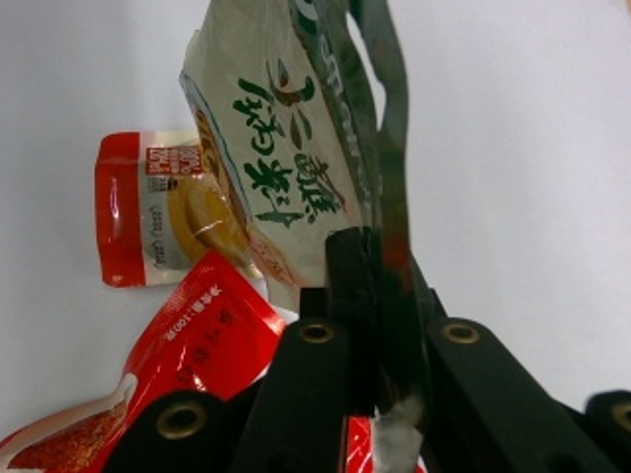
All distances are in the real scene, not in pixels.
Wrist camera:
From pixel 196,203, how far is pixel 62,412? roughly 125 millimeters
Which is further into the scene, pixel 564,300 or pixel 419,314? pixel 564,300
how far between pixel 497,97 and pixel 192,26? roughly 223 millimeters
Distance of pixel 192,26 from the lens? roughly 278 millimeters
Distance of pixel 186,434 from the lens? roughly 54 millimeters
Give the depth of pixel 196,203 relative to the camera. roughly 236 millimeters
